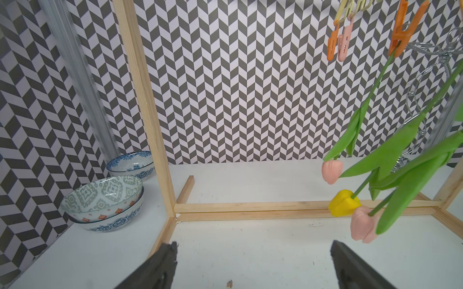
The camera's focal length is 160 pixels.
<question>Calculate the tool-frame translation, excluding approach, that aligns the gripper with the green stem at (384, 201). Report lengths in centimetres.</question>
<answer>Shift 16.9 cm to the right and 4.6 cm down.</answer>
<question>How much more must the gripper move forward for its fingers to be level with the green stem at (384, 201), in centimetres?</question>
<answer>8.8 cm forward.</answer>
